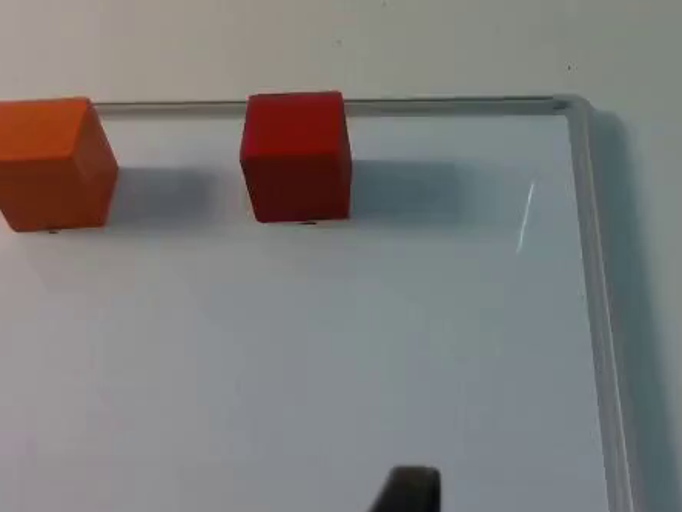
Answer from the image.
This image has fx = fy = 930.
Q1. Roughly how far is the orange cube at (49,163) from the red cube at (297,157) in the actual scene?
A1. 12.3cm

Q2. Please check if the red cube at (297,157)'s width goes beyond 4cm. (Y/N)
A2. Y

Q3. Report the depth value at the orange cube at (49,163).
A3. 47.4cm

